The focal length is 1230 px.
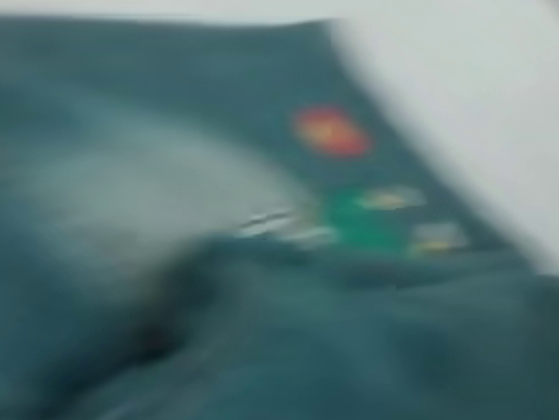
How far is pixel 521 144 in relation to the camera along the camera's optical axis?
0.630 m

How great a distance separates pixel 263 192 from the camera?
1.395 ft

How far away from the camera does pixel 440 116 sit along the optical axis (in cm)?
58.9

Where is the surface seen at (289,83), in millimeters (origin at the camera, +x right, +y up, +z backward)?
(4, 51, -507)

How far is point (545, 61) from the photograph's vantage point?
0.717m

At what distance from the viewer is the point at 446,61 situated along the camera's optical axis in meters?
0.627

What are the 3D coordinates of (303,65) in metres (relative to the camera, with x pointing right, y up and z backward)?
(0.010, 0.060, -0.525)

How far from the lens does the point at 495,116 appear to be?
629 mm

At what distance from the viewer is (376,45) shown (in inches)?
23.02

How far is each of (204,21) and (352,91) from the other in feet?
0.263

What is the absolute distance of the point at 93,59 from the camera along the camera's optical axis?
419 millimetres

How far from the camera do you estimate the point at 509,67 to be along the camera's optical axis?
2.228 ft

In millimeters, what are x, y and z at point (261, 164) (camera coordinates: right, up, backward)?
(-6, 16, -439)
